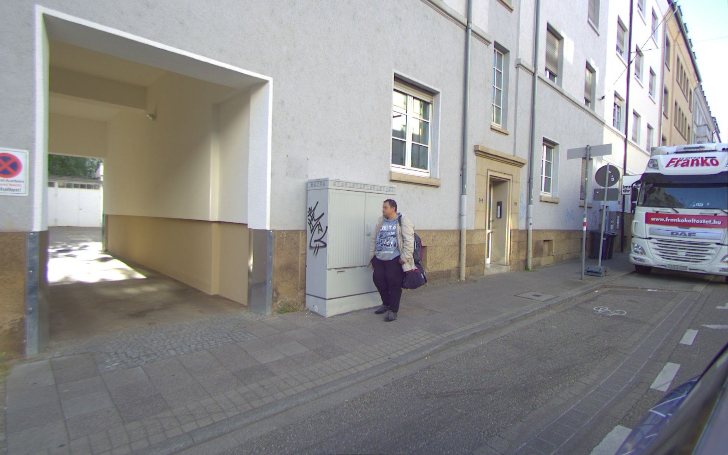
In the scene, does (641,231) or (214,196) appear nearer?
(214,196)

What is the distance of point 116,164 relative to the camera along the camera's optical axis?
11.3 m

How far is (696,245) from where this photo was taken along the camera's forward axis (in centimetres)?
992

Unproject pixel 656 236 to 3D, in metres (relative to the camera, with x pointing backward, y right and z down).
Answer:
(-10.47, 8.26, 0.34)

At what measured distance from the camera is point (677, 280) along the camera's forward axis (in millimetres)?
10040

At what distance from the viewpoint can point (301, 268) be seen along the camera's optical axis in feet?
17.8

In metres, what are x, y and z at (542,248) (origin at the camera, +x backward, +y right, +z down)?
(-11.48, 5.60, 0.75)

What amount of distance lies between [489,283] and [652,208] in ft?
21.0

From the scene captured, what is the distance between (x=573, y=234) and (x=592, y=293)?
20.5ft

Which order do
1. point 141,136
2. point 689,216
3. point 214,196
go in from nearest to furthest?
1. point 214,196
2. point 141,136
3. point 689,216

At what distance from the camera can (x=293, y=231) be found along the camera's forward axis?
17.5 feet

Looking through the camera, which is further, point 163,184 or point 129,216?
point 129,216

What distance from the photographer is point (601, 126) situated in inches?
599

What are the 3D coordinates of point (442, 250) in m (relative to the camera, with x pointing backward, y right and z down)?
(-7.83, 1.73, 0.54)

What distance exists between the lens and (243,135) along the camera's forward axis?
557cm

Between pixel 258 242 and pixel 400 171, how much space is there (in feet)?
9.60

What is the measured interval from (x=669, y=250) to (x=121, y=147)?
51.3ft

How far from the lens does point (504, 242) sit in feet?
33.1

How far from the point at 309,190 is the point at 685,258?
418 inches

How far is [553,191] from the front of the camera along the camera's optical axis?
40.9 feet

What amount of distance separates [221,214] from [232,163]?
0.87m

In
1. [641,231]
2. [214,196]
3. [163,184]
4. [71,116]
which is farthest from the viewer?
[71,116]

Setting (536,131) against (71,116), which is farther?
(71,116)
